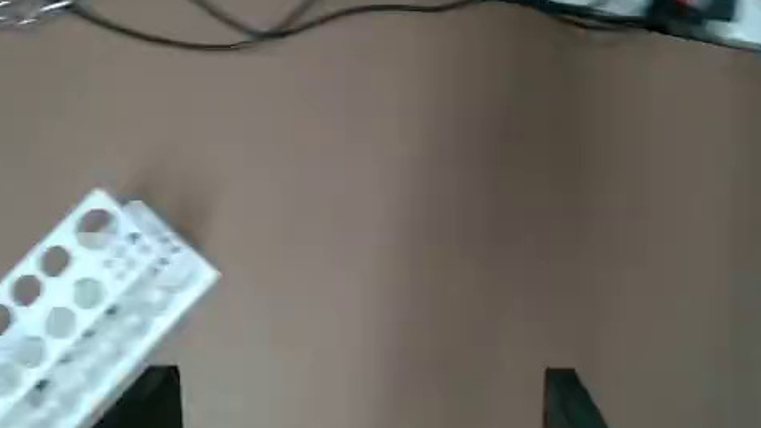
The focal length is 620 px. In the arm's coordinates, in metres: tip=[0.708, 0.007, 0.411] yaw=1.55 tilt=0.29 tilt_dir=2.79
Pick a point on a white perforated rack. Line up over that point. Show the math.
White perforated rack: at (66, 328)
Going straight down, the gripper lands at: (354, 299)
Error right in the picture: about -0.207 m
Error up in the picture: about -0.015 m
Picture right, in the arm's axes = (cos(yaw), sin(yaw)) = (cos(1.55), sin(1.55)) = (0.021, 1.000)
Picture up, in the arm's axes = (-sin(yaw), cos(yaw)) = (-1.000, 0.021)
Move = error right * picture right + error up * picture up = -0.207 * (0.021, 1.000) + (-0.015) * (-1.000, 0.021) = (0.011, -0.207) m
Goal = tip + move = (0.708, 0.007) + (0.011, -0.207) = (0.719, -0.200) m
Length of the move = sqrt(0.011^2 + (-0.207)^2) = 0.207 m
Lined up to begin with (within 0.02 m)? 0.207 >= 0.02, so no
